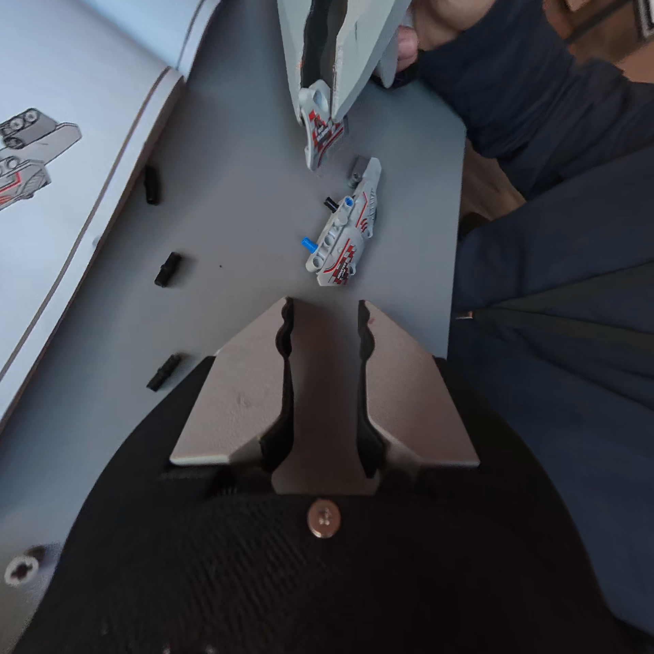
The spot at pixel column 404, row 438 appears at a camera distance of 68 mm.
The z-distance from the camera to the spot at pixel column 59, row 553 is 94 mm.
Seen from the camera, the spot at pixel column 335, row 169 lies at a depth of 188 mm.
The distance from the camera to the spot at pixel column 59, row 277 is 97 mm.
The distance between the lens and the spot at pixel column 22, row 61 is 93 mm.
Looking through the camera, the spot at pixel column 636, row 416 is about 179 mm away.
